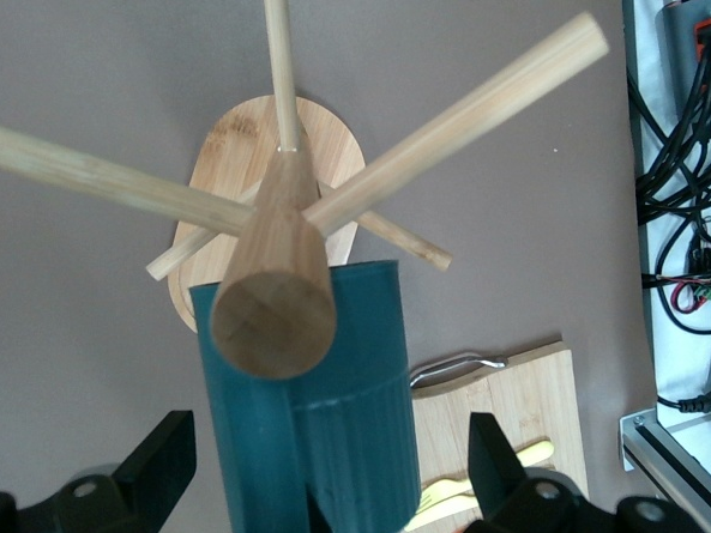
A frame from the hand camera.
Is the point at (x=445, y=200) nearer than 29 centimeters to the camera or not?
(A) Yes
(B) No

B

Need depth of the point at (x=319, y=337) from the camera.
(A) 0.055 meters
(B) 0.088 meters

B

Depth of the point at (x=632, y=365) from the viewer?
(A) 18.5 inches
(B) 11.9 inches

A

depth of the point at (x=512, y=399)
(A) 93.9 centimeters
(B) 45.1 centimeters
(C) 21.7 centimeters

B

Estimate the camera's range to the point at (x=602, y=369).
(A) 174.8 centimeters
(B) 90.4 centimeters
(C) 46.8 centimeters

C

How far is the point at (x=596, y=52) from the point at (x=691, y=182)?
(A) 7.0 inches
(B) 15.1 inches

B

